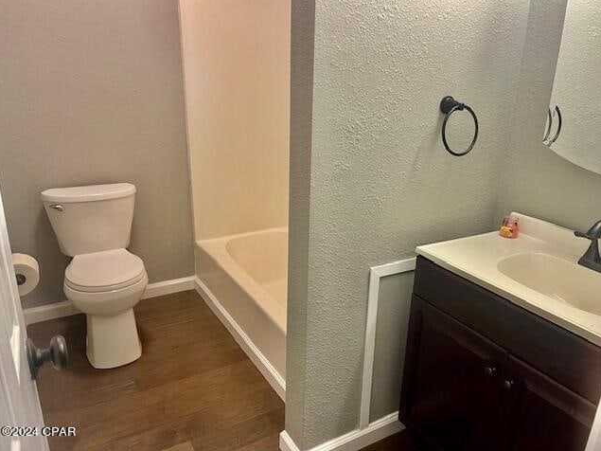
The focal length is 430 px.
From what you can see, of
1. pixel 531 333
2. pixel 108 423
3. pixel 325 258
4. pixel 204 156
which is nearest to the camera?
pixel 531 333

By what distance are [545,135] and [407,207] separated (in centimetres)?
57

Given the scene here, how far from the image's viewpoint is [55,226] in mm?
2247

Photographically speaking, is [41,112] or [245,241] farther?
[245,241]

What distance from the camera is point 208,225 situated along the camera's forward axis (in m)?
2.84

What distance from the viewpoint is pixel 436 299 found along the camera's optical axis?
1425 mm

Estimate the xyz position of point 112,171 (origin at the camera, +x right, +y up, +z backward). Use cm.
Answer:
(-109, 31, -248)

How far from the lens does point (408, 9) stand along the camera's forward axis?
1.25 meters

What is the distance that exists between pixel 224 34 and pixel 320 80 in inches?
63.1

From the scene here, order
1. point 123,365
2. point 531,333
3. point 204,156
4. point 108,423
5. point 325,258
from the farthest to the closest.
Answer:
point 204,156 > point 123,365 > point 108,423 > point 325,258 > point 531,333

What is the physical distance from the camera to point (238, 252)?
2.85 m

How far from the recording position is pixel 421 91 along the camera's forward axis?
1369mm

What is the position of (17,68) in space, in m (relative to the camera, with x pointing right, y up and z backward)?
(-1.41, 0.78, -2.14)

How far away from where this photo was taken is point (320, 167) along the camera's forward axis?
4.09ft

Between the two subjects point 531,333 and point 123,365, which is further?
point 123,365

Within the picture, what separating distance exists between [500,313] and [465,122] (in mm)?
684

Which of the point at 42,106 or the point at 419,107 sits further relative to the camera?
the point at 42,106

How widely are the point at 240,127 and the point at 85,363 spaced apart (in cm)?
159

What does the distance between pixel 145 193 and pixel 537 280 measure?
7.00 feet

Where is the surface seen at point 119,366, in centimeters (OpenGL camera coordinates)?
(-90, -70, -213)

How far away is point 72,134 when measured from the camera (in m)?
2.33

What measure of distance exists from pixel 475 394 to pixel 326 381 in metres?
0.49

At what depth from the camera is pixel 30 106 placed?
220 centimetres
